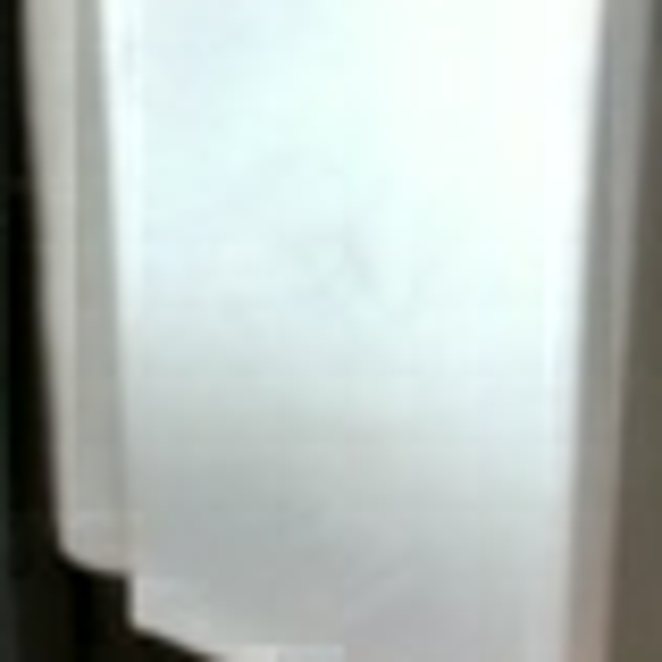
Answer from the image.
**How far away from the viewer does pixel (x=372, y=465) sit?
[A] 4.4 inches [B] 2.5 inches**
[B]

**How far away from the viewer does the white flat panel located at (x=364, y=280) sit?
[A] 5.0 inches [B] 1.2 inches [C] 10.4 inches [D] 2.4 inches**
[D]

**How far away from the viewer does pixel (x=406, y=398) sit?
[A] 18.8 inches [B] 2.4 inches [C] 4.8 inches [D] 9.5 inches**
[B]

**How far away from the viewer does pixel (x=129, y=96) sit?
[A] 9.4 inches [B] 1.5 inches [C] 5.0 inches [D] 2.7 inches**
[D]

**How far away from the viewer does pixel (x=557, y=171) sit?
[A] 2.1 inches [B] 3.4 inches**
[A]

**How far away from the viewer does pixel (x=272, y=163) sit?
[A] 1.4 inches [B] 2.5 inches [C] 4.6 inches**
[B]

